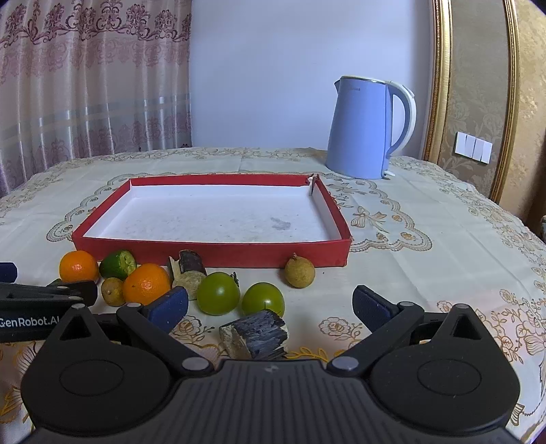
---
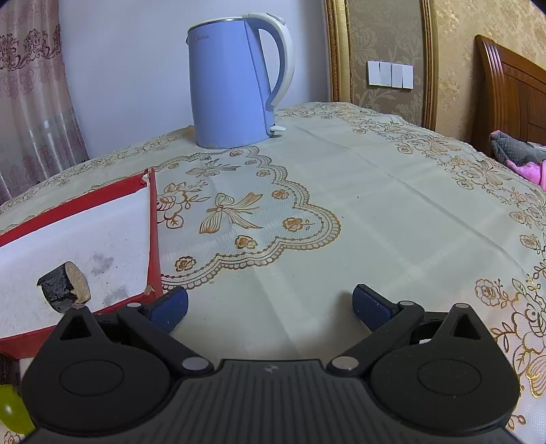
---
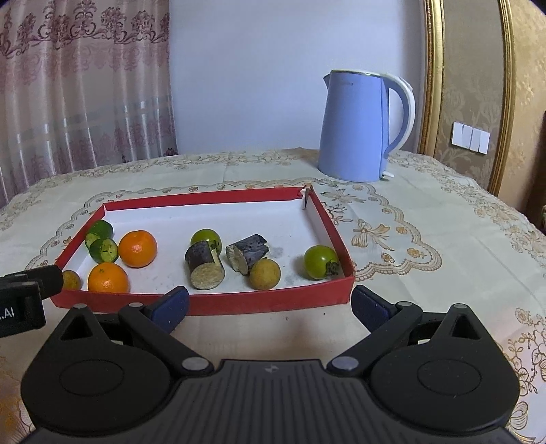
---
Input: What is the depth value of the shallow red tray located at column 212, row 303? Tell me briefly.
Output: Somewhere near 19.6cm.
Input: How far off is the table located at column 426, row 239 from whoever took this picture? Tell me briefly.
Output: Somewhere near 31.4cm.
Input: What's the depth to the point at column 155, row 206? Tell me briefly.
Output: 34.3cm.
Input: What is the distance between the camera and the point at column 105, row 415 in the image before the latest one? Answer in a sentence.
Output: It's 3.2cm away.
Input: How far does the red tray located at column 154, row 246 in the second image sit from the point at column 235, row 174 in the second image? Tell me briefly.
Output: Approximately 17.3cm.
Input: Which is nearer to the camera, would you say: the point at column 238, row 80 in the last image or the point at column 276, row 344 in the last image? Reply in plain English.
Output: Closer: the point at column 276, row 344 in the last image
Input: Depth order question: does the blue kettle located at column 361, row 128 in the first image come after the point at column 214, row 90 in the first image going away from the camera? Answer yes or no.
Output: no
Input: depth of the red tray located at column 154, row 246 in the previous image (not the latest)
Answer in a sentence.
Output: The red tray located at column 154, row 246 in the previous image (not the latest) sits about 16.6cm away.
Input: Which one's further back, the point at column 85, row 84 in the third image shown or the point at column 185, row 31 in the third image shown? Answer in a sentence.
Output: The point at column 185, row 31 in the third image shown, it's more distant.
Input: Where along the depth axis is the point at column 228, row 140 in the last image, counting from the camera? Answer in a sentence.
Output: That's 122.5cm.
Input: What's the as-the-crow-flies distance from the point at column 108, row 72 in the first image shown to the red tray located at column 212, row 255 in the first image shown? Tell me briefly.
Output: Estimated: 107.1cm.
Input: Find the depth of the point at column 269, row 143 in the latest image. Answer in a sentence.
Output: It's roughly 117.3cm from the lens.
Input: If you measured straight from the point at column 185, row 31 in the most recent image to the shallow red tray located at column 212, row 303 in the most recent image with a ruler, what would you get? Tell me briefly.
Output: Just about 137.1cm.
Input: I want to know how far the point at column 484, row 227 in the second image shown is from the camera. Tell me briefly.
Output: About 18.9cm.
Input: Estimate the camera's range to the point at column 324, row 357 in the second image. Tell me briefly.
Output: 12.1cm, roughly.
